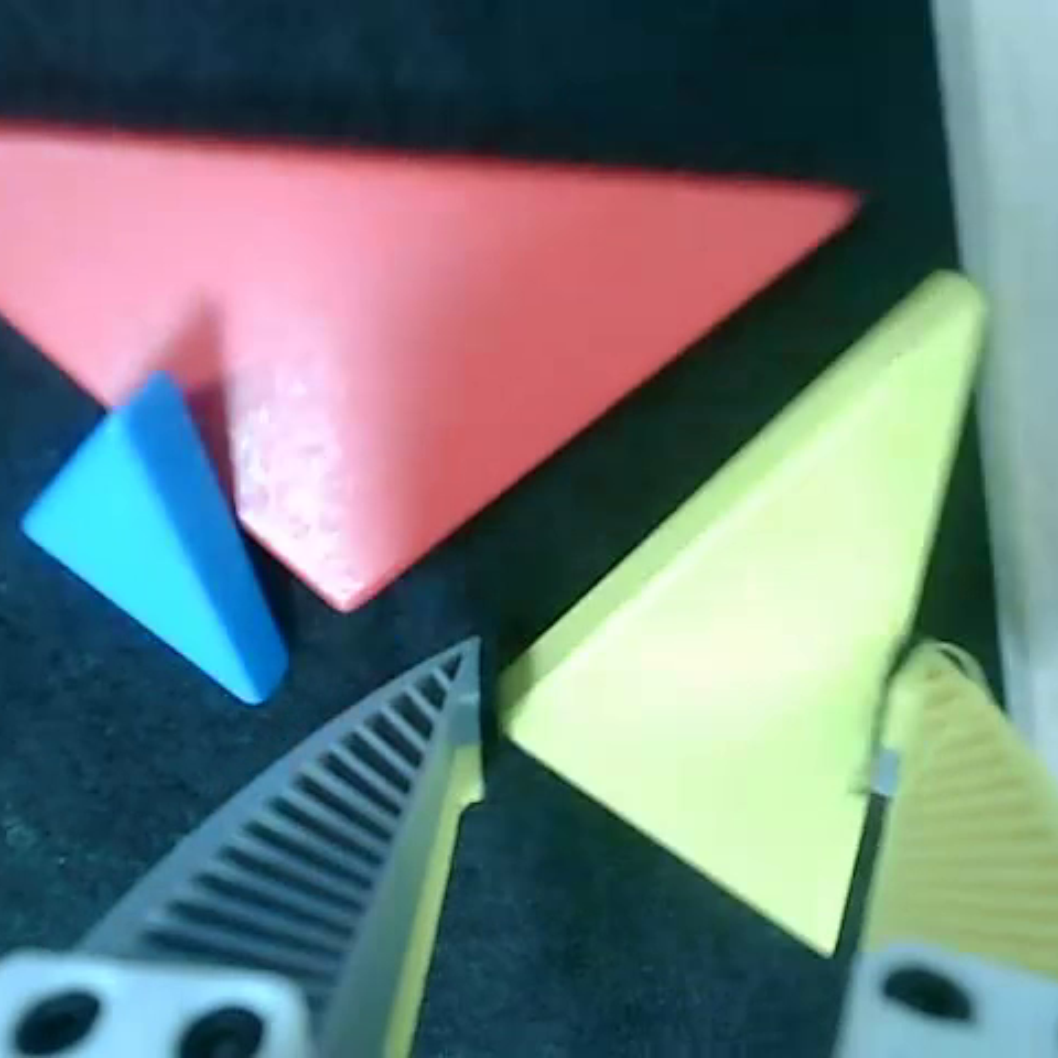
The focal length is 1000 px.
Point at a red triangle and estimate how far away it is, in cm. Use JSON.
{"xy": [386, 331], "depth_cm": 10.0}
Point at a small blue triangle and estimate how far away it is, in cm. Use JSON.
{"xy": [133, 516], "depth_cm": 10.2}
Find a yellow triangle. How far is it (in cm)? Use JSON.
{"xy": [706, 693], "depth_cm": 11.6}
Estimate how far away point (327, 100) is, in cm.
9.5
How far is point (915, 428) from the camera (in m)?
0.102
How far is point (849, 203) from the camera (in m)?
0.095
